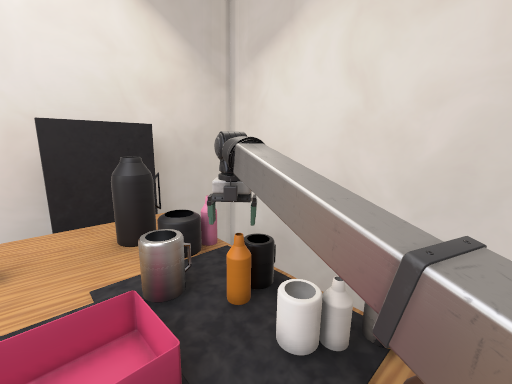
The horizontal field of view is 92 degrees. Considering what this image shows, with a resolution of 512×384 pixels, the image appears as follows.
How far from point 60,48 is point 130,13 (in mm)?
463

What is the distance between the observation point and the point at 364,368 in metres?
0.516

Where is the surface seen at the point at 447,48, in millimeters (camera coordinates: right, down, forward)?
(795, -596, 1035)

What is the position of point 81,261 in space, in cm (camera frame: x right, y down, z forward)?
(-66.4, 26.4, 94.8)

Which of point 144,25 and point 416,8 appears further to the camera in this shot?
point 144,25

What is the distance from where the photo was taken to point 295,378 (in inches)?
19.34

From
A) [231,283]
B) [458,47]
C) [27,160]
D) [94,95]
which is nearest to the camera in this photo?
[231,283]

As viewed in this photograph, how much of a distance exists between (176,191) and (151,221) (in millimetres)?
807

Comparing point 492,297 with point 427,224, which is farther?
point 427,224

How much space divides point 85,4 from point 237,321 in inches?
69.58

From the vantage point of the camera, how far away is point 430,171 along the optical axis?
1.133 m

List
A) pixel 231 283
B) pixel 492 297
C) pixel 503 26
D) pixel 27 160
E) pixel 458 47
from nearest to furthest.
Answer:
pixel 492 297 < pixel 231 283 < pixel 503 26 < pixel 458 47 < pixel 27 160

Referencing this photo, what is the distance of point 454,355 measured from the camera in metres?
0.158

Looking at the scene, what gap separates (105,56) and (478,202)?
6.648ft

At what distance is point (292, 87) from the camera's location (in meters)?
1.622

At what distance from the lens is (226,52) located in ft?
6.571

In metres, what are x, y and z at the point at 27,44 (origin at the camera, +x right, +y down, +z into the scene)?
(-1.128, -0.728, 1.232)

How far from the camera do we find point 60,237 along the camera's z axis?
1.170 m

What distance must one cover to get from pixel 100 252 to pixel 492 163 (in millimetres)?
1611

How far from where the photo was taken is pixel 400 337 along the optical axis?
0.191m

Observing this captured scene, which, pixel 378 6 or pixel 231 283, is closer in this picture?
pixel 231 283

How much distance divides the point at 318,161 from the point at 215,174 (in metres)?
0.928

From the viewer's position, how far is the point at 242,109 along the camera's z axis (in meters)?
1.999
